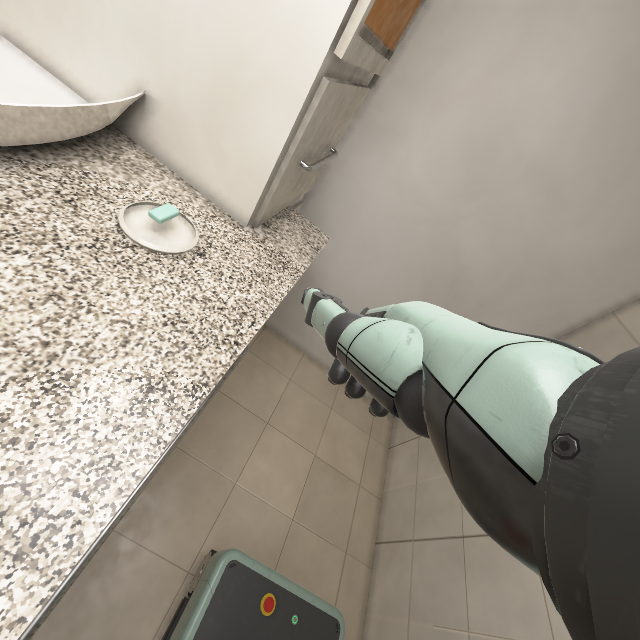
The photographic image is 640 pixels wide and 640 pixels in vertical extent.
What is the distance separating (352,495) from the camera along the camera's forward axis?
1457 millimetres

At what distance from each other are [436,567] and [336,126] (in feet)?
5.143

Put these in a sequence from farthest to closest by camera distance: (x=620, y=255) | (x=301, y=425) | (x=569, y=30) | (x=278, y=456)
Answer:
(x=301, y=425)
(x=278, y=456)
(x=620, y=255)
(x=569, y=30)

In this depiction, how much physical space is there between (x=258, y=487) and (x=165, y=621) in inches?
18.30

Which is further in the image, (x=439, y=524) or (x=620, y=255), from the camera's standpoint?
(x=439, y=524)

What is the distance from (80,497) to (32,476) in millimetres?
55

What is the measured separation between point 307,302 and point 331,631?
3.994 ft

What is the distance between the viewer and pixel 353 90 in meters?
0.753

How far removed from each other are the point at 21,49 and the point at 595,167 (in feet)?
5.291

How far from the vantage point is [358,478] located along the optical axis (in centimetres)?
152.9

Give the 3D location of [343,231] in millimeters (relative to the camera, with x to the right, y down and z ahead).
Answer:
(105, -397, 1276)

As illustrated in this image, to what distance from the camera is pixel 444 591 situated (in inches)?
39.12

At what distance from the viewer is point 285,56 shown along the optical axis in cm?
53.8

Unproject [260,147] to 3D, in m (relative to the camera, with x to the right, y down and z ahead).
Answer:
(-0.135, -0.393, 0.648)

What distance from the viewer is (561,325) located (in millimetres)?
1216

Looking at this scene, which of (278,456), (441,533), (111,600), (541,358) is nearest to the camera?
(541,358)

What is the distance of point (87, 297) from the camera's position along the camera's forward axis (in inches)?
18.03

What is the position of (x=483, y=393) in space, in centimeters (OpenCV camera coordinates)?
(3.5, 1.6, 6.1)

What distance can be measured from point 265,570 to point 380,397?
3.641 ft

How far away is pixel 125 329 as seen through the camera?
461mm

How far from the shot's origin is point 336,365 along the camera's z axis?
183 millimetres

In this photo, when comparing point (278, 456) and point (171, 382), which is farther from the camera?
point (278, 456)

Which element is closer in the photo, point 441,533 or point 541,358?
point 541,358
